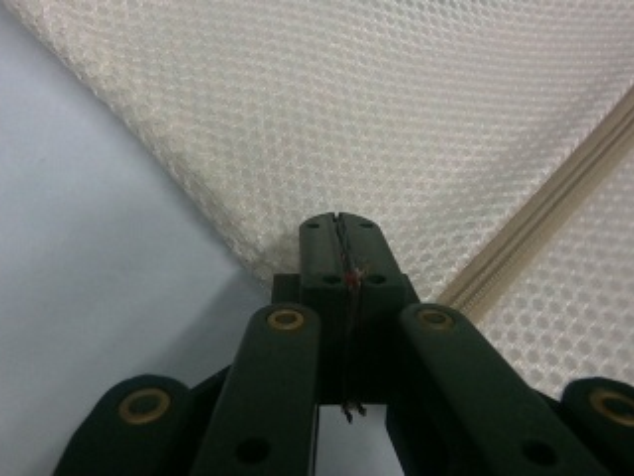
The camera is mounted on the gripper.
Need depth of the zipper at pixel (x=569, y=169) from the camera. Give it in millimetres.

123 millimetres

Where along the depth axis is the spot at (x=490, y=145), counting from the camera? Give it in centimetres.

13.5 centimetres

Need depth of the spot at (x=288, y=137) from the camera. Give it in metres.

0.125 metres

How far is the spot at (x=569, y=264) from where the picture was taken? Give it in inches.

4.6 inches

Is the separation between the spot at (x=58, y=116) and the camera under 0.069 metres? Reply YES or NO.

NO

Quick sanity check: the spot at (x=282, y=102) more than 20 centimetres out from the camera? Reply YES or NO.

NO

